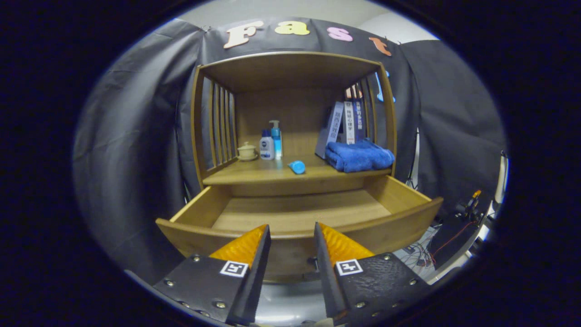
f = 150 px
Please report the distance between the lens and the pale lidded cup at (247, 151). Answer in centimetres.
57.7

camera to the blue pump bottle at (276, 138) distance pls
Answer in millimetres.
595

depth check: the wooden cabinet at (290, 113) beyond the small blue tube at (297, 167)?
yes

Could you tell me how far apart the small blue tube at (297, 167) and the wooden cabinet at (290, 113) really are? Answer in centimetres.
39.6

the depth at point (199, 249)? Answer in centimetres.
17.2

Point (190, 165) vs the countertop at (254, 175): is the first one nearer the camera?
no

